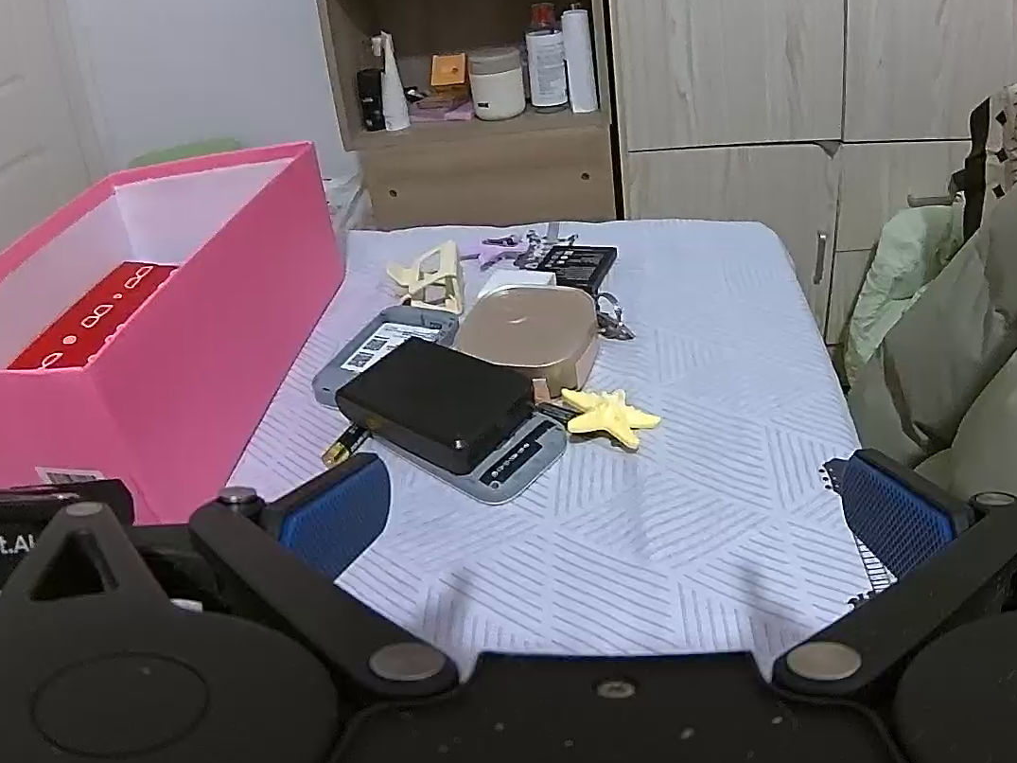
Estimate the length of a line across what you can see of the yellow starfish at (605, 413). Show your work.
True size: about 4.4 cm
Opposite edges: (563, 402), (650, 426)
Apparent size = sqrt((650 - 563)^2 + (426 - 402)^2) = 90 px
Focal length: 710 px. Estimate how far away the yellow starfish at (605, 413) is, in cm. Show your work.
Distance = focal length * true size / apparent size = 710 * 4.4 / 90 = 34.7 cm
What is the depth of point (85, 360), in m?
0.36
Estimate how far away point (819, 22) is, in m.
1.03
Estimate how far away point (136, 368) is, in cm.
24.7
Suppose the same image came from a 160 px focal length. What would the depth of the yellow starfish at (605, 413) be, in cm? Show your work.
Distance = focal length * true size / apparent size = 160 * 4.4 / 90 = 7.8 cm
